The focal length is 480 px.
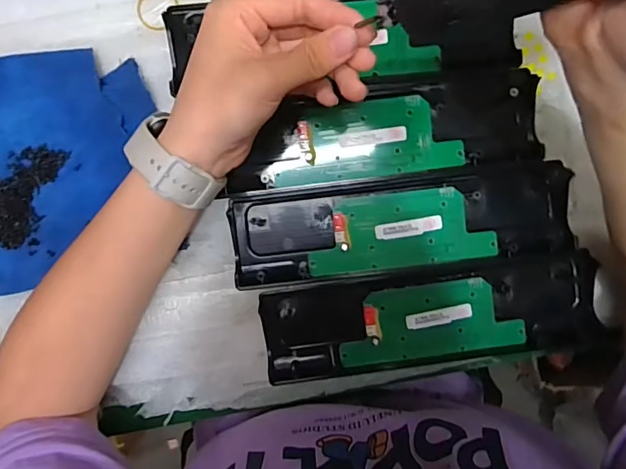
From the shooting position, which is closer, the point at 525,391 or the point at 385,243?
the point at 385,243

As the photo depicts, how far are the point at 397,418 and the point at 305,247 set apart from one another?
137 millimetres

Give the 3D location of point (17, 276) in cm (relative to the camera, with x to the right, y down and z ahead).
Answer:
(-22.3, 3.2, 35.9)

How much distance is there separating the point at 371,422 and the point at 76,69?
0.321 metres

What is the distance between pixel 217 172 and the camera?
28.5 cm

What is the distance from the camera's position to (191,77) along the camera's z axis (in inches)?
10.26

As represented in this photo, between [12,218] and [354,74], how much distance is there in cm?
27.4

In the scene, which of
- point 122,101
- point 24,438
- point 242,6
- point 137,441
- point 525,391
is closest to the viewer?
point 242,6

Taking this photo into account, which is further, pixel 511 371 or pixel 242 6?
pixel 511 371

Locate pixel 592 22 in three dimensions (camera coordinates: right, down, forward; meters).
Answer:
(0.099, -0.075, 0.174)

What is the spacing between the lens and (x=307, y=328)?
363mm

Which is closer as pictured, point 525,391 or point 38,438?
point 38,438

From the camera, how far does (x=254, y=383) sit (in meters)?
0.375

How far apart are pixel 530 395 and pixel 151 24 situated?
1159 millimetres

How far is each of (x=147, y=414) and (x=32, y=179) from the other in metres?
0.201

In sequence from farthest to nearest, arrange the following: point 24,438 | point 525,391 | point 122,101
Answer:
point 525,391 → point 122,101 → point 24,438

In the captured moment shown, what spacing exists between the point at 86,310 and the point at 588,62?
0.935 feet

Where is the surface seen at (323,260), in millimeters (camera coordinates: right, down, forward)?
(8, 19, 358)

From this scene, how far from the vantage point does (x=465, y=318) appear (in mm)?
359

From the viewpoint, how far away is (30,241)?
1.181 feet

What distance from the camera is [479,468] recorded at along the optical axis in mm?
264

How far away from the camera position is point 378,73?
35.2cm

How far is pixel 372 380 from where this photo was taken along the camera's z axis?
0.374 metres
